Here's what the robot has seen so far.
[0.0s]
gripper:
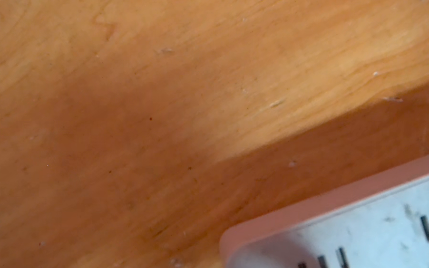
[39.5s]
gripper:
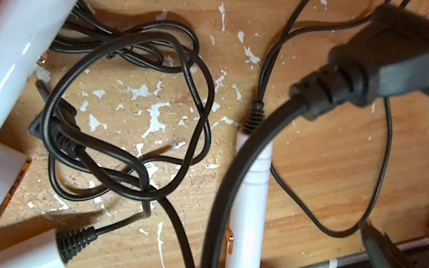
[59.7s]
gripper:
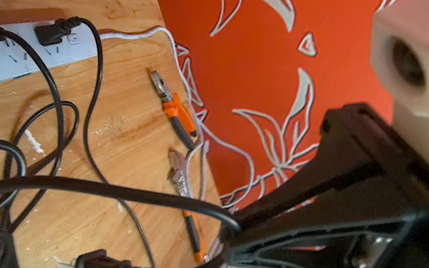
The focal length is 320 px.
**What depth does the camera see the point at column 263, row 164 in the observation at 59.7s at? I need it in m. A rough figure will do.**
That's 0.74 meters.

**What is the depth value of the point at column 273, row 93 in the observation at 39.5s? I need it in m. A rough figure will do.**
Its depth is about 0.31 meters.

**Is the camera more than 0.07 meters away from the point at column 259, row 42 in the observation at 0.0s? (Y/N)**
Y

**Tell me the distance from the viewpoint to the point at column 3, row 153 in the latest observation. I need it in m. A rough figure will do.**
It's about 0.29 meters away.

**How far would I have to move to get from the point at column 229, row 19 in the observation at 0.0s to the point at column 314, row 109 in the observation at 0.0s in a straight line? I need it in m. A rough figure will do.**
approx 0.05 meters

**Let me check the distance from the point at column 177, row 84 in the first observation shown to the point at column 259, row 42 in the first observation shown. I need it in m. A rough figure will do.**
Looks like 0.04 meters.

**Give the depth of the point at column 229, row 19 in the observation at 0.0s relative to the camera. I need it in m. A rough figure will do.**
Its depth is about 0.13 meters.

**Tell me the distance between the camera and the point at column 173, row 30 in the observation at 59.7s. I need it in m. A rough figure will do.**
It's 0.72 meters away.

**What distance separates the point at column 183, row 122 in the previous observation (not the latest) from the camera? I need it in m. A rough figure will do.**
Somewhere near 0.29 meters.

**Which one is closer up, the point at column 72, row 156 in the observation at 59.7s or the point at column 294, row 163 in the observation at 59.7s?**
The point at column 72, row 156 in the observation at 59.7s sits closer.

